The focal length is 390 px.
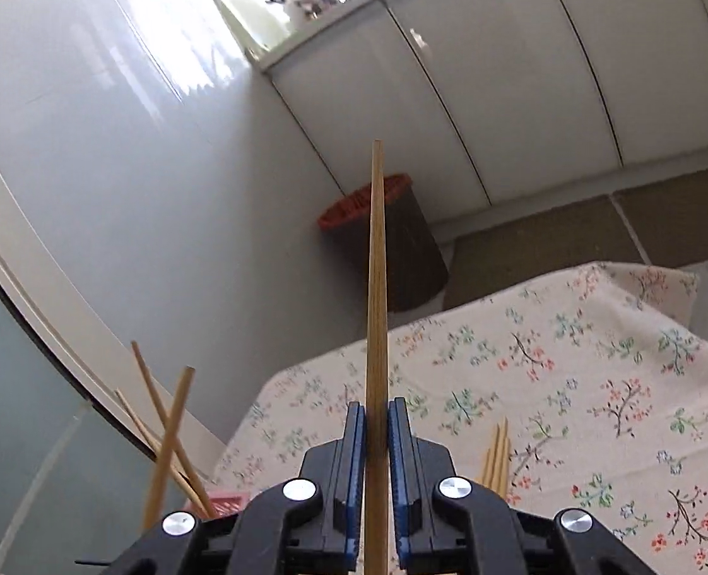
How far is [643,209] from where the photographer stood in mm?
780

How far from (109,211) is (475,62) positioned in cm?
86.3

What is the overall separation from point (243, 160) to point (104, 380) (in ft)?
2.062

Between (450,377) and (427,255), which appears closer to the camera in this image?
(450,377)

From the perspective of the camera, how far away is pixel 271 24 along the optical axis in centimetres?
106.3

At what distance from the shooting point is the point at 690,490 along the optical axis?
15.2cm

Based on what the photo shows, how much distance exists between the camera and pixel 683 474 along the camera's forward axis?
163 mm

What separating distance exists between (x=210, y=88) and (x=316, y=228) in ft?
1.543

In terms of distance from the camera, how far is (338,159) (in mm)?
1115

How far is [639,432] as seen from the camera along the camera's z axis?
0.692 feet

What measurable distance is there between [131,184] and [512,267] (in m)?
0.863

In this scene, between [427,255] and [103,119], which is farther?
[427,255]

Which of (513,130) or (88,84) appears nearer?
(88,84)

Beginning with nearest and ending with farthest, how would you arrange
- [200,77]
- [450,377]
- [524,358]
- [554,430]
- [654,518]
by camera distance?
[654,518] < [554,430] < [524,358] < [450,377] < [200,77]

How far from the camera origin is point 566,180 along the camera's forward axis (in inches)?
36.32

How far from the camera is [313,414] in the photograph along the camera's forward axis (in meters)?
0.439

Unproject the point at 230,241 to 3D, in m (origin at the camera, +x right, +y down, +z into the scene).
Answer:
(-0.259, -0.099, 0.783)

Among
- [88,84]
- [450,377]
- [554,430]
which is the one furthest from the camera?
[88,84]

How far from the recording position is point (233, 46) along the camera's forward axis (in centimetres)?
92.2

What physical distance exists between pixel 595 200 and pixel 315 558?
1.139 meters

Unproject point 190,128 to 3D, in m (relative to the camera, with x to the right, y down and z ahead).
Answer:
(-0.359, -0.352, 0.750)

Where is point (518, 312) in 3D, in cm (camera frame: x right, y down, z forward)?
(16.6, 2.4, 37.0)

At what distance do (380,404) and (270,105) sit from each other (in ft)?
3.504
